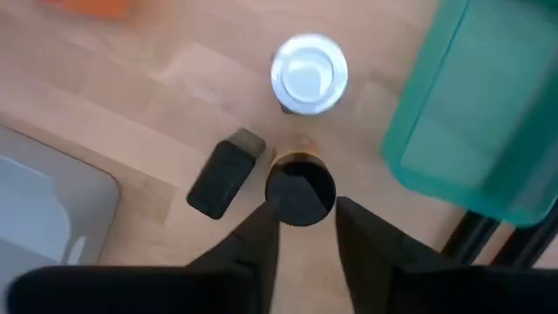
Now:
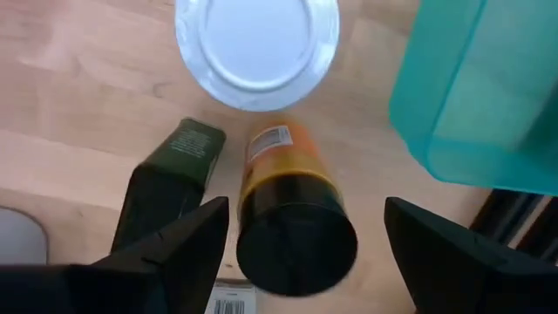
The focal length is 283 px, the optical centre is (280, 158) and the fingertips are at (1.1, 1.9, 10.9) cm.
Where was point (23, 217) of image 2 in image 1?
[110, 179]
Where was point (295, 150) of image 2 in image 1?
[309, 147]
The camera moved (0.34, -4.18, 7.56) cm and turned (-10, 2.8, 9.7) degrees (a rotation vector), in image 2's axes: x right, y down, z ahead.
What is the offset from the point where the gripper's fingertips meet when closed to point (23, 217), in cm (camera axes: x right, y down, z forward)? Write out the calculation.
Same point in image 1: (110, 179)
Lens distortion: small
Corrected for the turn = (110, 179) rotated by (10, -2.8, -9.7) degrees = (94, 160)
Parallax in x = 94 − 23 = 71 px
Pixels from centre = 94 − 280 = -186 px
Depth = (focal length × move right − pixels from centre × move ahead) ÷ parallax = (283 × 0.34 − (-186) × 7.56) ÷ 71 = (96.22 − (-1406.16)) ÷ 71 = 1502.38 ÷ 71 = 21.2 cm
Right of the camera ≈ -19.5 cm
Down from the camera ≈ 4.5 cm
Offset = (right, down, depth) − fingertips = (-19.5, 4.5, 21.2) − (1.1, 1.9, 10.9) = (-20.6, 2.6, 10.3) cm
If I closed now, would that point be between the fingertips? no
